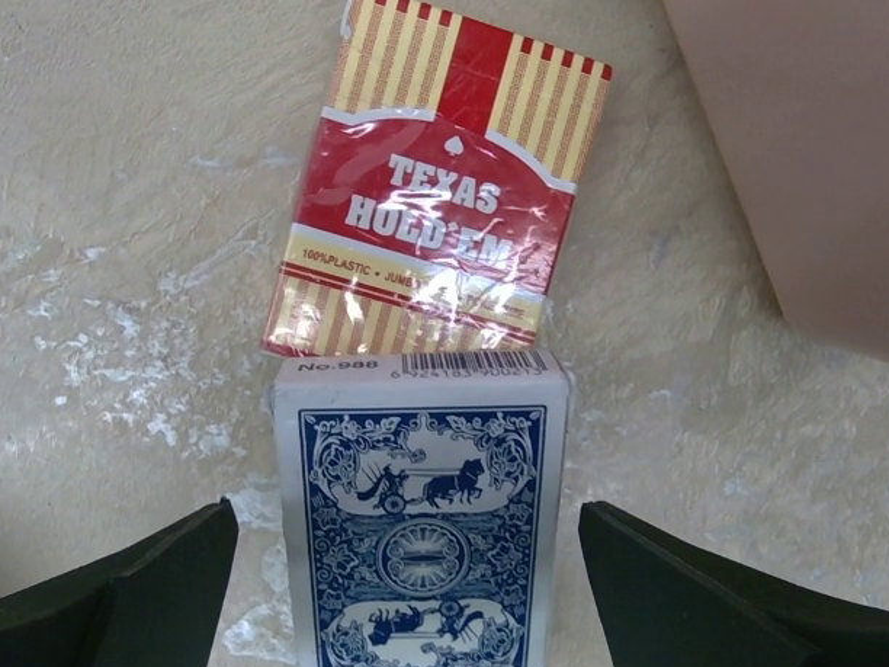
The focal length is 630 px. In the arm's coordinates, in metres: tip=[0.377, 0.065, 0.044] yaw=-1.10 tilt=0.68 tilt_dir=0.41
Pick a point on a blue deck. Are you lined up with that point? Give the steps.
Blue deck: at (420, 547)
Going straight down, the gripper lands at: (407, 512)
Offset right in the picture ~ 0.003 m
Offset up in the picture ~ -0.009 m
Picture right, in the arm's axes = (cos(yaw), sin(yaw)) = (cos(-1.10), sin(-1.10)) = (0.454, -0.891)
Picture up, in the arm's axes = (-sin(yaw), cos(yaw)) = (0.891, 0.454)
Move = offset right * picture right + offset up * picture up = 0.003 * (0.454, -0.891) + (-0.009) * (0.891, 0.454) = (-0.007, -0.007) m
Target = tip + move = (0.377, 0.065) + (-0.007, -0.007) = (0.370, 0.058) m
Distance to move = sqrt((-0.007)**2 + (-0.007)**2) = 0.010 m
Lined up (within 0.02 m)? 0.010 < 0.02, so yes
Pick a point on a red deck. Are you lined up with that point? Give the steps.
Red deck: at (430, 204)
Going straight down, the gripper lands at: (407, 512)
Offset right in the picture ~ 0.006 m
Offset up in the picture ~ 0.072 m
Picture right, in the arm's axes = (cos(yaw), sin(yaw)) = (cos(-1.10), sin(-1.10)) = (0.454, -0.891)
Picture up, in the arm's axes = (-sin(yaw), cos(yaw)) = (0.891, 0.454)
Move = offset right * picture right + offset up * picture up = 0.006 * (0.454, -0.891) + 0.072 * (0.891, 0.454) = (0.067, 0.027) m
Target = tip + move = (0.377, 0.065) + (0.067, 0.027) = (0.444, 0.092) m
Distance to move = sqrt(0.067**2 + 0.027**2) = 0.072 m
Lined up (within 0.02 m)? 0.072 >= 0.02, so no
